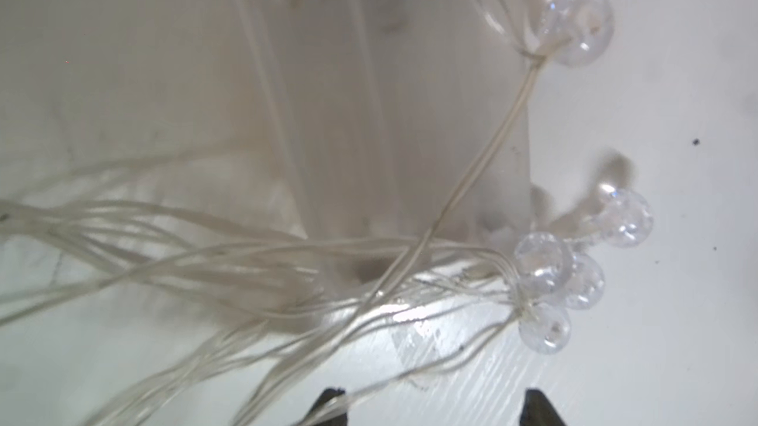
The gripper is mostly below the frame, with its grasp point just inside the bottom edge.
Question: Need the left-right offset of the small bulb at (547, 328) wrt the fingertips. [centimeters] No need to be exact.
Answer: 4 cm right, roughly.

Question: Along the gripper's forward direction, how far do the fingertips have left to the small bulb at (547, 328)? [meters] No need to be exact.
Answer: Looks like 0.04 m.

